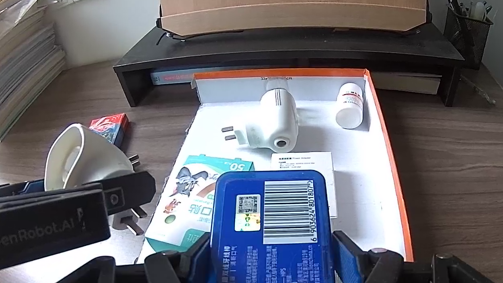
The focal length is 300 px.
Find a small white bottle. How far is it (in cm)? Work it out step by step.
Location: (349, 115)
Opposite edges: (335, 105), (363, 106)
Span in the image = √((363 - 335)² + (106 - 105)²) = 28 px
Real span ≈ 3.2 cm
Depth = focal length × real span / span in the image = 300 × 3.2 / 28 = 34.3 cm
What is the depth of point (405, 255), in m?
0.186
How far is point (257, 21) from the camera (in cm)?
37.5
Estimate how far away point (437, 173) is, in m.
0.289
